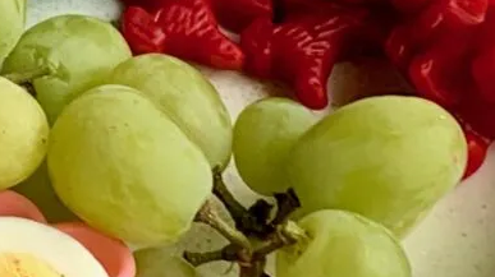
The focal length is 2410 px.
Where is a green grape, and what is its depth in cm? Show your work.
Pixel: (380, 161)
Opposite edges: (289, 174), (466, 147)
Size in pixels = sqrt((466 - 289)**2 + (174 - 147)**2) = 179 px
True size ~ 2.9 cm
Depth = focal length * true size / size in pixels = 2410 * 2.9 / 179 = 39.0 cm
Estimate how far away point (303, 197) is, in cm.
40.3
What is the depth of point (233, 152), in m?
0.418
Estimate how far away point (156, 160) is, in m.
0.386
